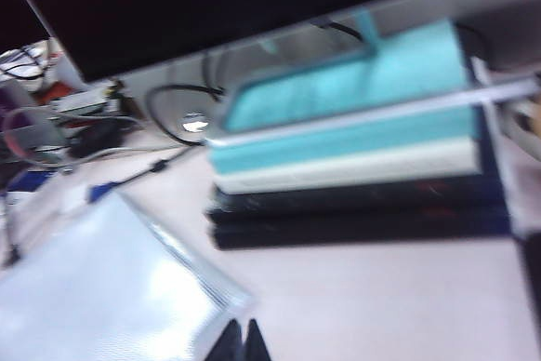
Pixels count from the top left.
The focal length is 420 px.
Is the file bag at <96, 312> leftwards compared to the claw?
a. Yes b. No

a. Yes

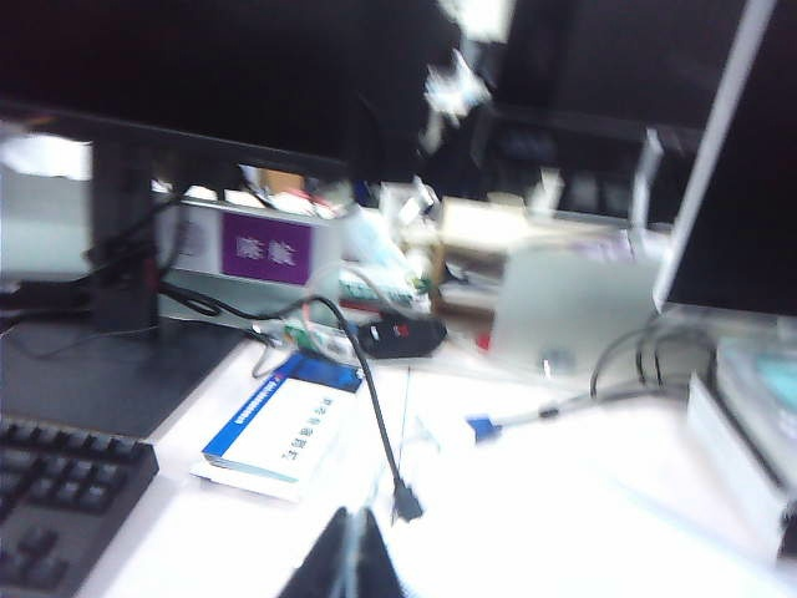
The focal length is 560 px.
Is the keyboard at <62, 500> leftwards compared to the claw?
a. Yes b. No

a. Yes

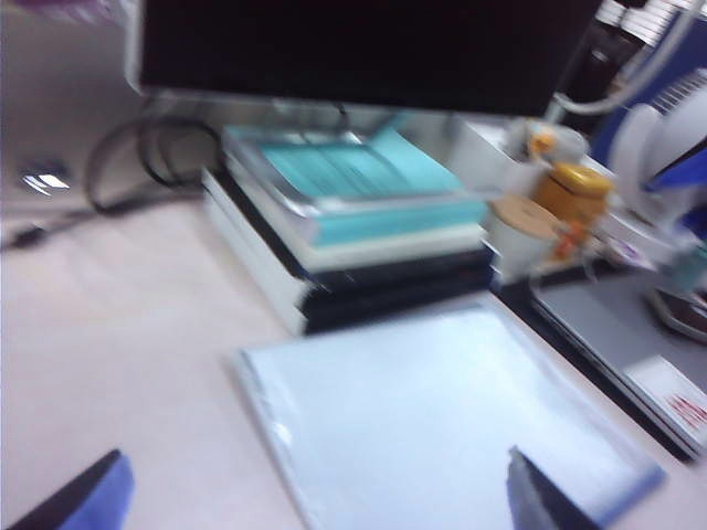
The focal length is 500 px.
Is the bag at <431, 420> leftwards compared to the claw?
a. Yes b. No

b. No

